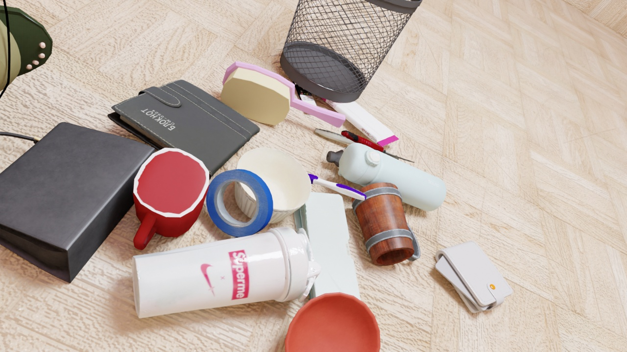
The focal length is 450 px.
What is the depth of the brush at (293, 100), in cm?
79.3
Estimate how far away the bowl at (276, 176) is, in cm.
67.2
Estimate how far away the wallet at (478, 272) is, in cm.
74.6
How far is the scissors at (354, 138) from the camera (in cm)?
83.2
